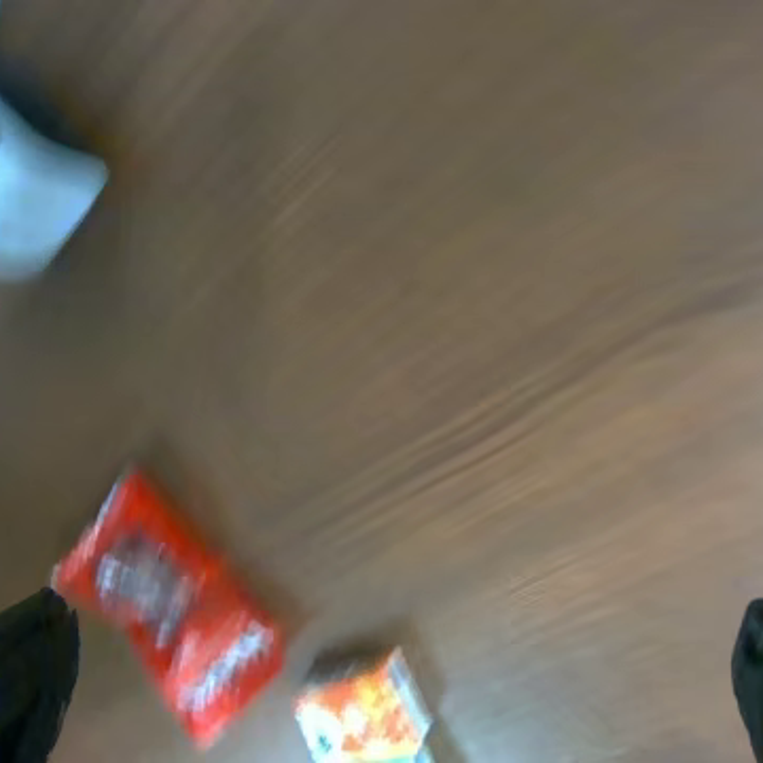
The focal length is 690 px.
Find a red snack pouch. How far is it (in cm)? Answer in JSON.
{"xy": [138, 573], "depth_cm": 45.7}
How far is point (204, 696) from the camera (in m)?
0.45
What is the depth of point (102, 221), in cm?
44.8
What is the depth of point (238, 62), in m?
0.39
